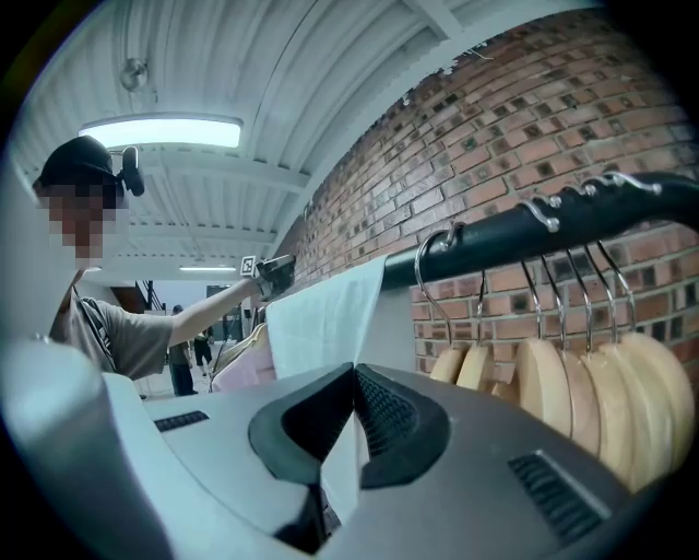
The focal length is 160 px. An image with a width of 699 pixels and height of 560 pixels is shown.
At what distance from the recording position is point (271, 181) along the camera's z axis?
134.6cm

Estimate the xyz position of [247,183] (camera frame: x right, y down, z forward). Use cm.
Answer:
(-115.3, -111.0, 147.9)

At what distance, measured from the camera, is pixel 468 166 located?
37.4 centimetres

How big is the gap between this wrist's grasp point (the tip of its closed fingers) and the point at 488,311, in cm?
44.5

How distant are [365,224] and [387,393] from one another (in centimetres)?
76.0

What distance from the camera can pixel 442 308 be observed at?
464 mm

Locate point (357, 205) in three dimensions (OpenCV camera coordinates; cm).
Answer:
(3.2, -40.4, 80.0)

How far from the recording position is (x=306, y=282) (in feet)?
4.409

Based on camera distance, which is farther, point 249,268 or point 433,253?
point 249,268

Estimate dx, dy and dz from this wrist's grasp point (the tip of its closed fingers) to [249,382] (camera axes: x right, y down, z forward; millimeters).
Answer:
(-331, 274, 340)

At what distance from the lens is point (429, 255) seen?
3.47 inches

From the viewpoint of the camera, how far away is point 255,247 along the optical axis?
118.57 inches

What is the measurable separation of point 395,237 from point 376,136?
1.927ft

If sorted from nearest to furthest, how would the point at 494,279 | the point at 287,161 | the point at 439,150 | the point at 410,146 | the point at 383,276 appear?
the point at 383,276 → the point at 494,279 → the point at 439,150 → the point at 410,146 → the point at 287,161

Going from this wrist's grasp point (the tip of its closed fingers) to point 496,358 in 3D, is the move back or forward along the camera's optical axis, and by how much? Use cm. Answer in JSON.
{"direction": "forward", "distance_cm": 22.0}

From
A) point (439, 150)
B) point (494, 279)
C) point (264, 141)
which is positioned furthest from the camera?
point (264, 141)

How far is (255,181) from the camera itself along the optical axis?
51.18 inches

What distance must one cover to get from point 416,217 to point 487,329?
0.422m

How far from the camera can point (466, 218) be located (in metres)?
0.399

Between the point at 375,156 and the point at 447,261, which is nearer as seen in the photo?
the point at 447,261

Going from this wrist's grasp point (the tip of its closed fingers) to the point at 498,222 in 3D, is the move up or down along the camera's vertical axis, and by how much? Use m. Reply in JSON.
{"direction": "up", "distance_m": 0.081}

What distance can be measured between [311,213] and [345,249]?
635 mm

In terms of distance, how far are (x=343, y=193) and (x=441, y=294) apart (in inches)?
31.22

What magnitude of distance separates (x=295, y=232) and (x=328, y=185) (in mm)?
711

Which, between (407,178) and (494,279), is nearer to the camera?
(494,279)

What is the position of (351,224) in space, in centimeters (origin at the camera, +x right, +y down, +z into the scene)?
(-0.2, -31.2, 84.5)

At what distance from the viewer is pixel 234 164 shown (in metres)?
1.125
